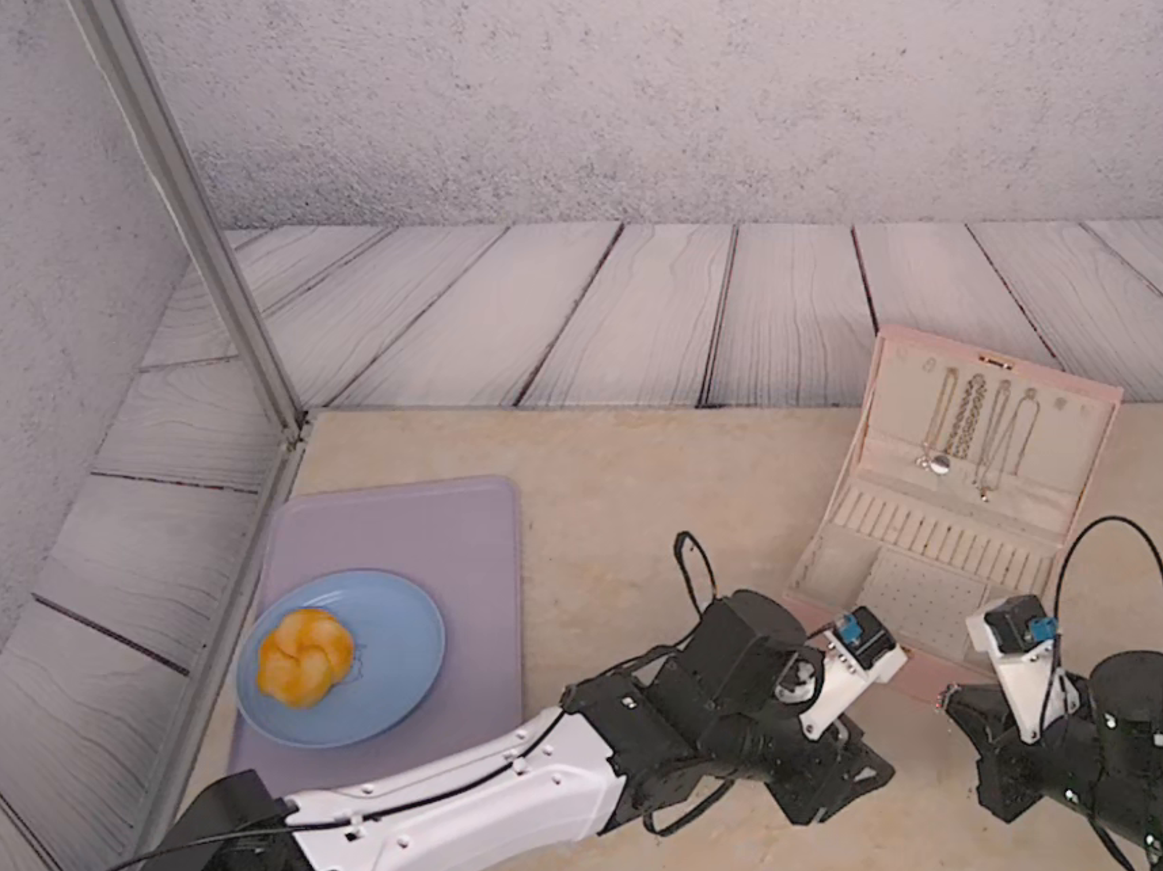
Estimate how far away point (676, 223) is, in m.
1.080
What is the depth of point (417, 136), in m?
1.004
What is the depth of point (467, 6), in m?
0.911
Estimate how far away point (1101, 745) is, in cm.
61.3
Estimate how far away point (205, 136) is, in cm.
99.7
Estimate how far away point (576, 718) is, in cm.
59.2
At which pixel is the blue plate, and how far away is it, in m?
(398, 627), 1.026 m
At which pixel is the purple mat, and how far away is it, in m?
(472, 567), 1.077 m
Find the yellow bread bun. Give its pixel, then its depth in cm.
(303, 660), 97.7 cm
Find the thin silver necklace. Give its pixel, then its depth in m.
(1032, 407), 0.961 m
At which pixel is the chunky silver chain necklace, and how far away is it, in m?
(962, 433), 1.009 m
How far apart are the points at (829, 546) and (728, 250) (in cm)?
33.8
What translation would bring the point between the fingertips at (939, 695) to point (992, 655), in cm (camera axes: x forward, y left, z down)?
-9.6, -1.4, -4.6
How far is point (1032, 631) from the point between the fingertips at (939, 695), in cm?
13.9
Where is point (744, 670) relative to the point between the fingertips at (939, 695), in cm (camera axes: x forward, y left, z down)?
-13.9, 15.2, -4.4
